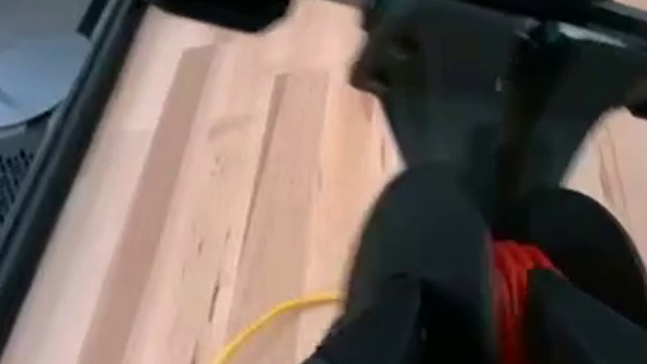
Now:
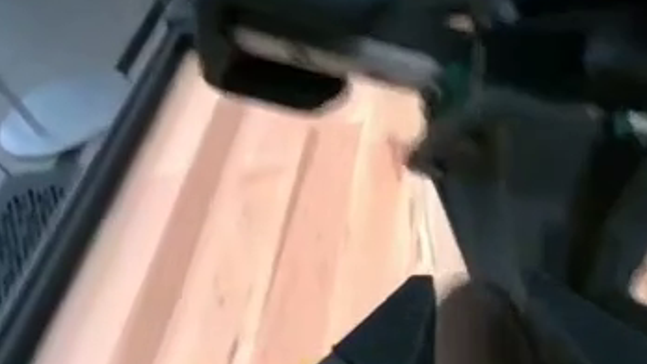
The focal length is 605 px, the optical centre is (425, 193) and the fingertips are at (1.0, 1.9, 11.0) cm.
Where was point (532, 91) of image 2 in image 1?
out of view
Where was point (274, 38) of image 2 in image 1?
out of view
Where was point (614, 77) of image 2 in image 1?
out of view
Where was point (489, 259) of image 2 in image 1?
[427, 166]
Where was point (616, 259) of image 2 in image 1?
[545, 160]
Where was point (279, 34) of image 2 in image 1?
out of view
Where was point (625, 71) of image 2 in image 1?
out of view
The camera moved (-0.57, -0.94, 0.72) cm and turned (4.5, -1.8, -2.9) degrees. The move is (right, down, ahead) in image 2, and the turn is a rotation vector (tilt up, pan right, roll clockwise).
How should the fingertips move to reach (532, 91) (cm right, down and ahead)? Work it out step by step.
In image 1: out of view, so can't triangulate
Depth ~ 13.5 cm
Right of the camera = (x - centre x) * depth / focal length = (532 - 425) * 13.5 / 605 = 2.4 cm
Down from the camera = (y - centre y) * depth / focal length = (91 - 193) * 13.5 / 605 = -2.3 cm
From the fingertips = (right, down, depth) - fingertips = (2.4, -2.3, 13.5) - (1.0, 1.9, 11.0) = (1.4, -4.2, 2.5) cm
Would the fingertips close on that exact spot? no
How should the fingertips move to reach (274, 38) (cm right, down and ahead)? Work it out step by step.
In image 1: out of view, so can't triangulate
Depth ~ 12.6 cm
Right of the camera = (x - centre x) * depth / focal length = (274 - 425) * 12.6 / 605 = -3.1 cm
Down from the camera = (y - centre y) * depth / focal length = (38 - 193) * 12.6 / 605 = -3.2 cm
From the fingertips = (right, down, depth) - fingertips = (-3.1, -3.2, 12.6) - (1.0, 1.9, 11.0) = (-4.1, -5.1, 1.6) cm
Would the fingertips close on that exact spot? no
